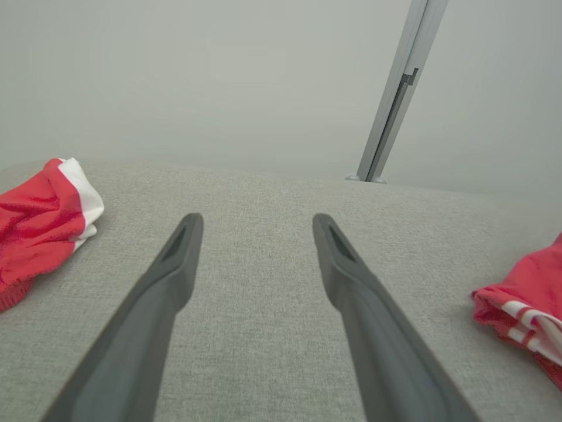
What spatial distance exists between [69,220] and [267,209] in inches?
7.19

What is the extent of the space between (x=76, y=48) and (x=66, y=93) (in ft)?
0.345

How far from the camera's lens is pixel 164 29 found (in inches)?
21.19

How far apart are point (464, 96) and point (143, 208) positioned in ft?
2.268

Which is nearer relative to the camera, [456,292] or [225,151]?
[456,292]

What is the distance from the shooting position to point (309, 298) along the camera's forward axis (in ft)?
0.724

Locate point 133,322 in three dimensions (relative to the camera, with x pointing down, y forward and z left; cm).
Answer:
(2.5, 6.3, 3.3)

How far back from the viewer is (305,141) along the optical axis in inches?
26.71

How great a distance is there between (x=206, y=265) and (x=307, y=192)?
17.5cm

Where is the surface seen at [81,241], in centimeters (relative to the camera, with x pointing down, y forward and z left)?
(2.6, 22.8, 16.5)

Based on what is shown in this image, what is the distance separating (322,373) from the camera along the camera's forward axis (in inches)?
6.96

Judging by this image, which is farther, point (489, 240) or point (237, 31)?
point (237, 31)

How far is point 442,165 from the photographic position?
0.731m

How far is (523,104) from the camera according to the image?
64.5 cm

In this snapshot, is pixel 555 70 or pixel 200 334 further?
pixel 555 70

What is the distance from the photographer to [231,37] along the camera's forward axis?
55.1cm

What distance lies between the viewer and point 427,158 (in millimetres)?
719

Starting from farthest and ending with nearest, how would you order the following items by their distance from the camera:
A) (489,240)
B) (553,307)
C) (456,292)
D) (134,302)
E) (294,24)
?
1. (294,24)
2. (489,240)
3. (456,292)
4. (553,307)
5. (134,302)

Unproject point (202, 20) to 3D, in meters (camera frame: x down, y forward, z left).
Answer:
(-0.370, 0.534, 0.152)

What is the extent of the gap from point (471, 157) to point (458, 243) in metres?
0.524

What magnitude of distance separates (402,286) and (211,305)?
0.509 ft

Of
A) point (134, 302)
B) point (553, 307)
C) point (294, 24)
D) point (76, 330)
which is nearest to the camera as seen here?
point (134, 302)

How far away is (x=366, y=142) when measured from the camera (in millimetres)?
687
